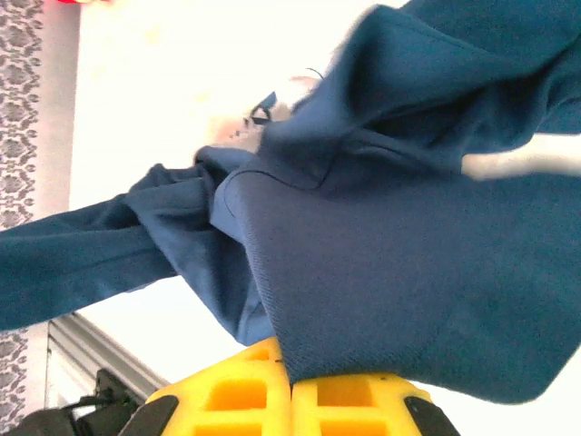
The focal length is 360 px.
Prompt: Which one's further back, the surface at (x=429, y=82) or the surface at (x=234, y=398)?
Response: The surface at (x=429, y=82)

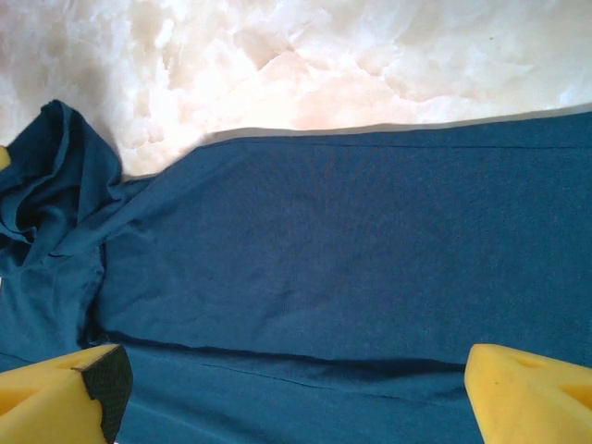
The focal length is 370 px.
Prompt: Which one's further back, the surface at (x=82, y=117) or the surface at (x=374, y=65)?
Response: The surface at (x=82, y=117)

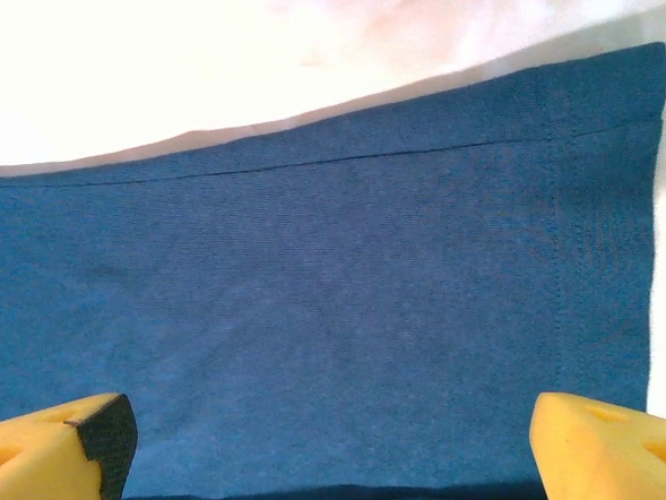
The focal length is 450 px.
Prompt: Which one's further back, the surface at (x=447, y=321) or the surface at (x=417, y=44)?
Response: The surface at (x=447, y=321)

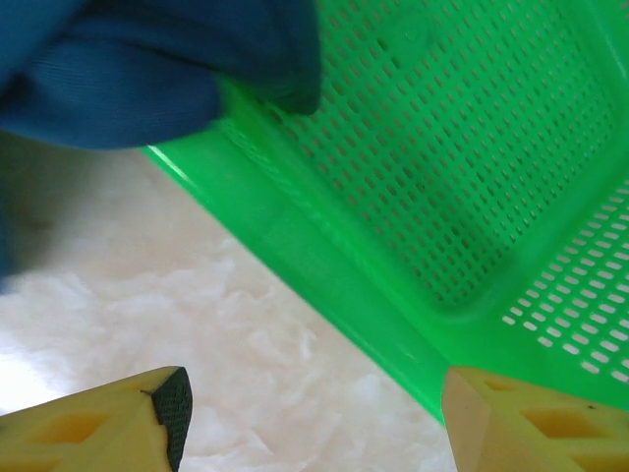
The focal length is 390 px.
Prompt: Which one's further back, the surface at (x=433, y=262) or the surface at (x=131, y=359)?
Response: The surface at (x=433, y=262)

